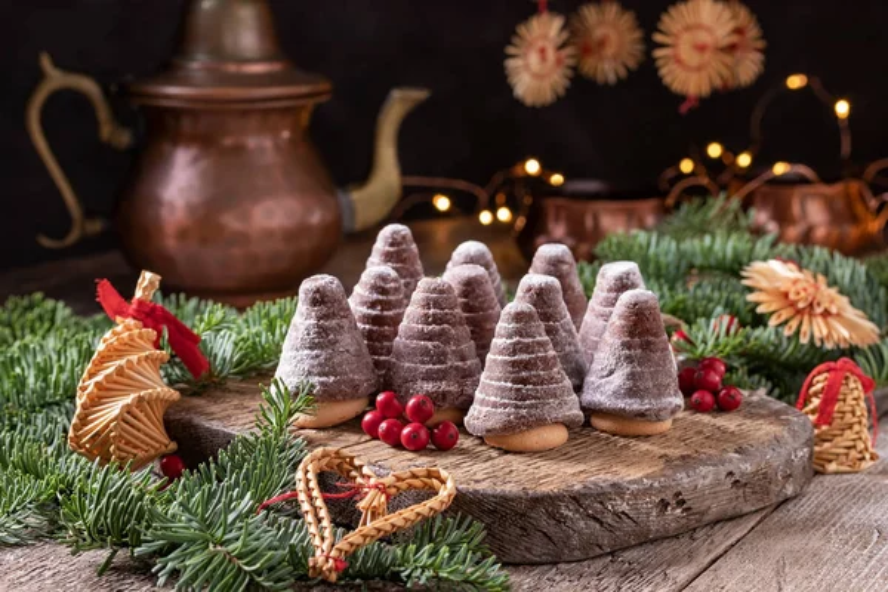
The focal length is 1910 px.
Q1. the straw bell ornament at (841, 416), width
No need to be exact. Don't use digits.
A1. one inch

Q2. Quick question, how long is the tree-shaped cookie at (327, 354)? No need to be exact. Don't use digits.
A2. two inches

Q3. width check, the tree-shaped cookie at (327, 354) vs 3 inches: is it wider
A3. no

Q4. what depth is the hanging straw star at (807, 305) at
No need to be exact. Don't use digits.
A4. thirty-one inches

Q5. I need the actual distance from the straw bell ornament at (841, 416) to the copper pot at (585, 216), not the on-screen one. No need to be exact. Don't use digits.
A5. twelve inches

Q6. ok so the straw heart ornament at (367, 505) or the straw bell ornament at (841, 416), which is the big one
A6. the straw heart ornament

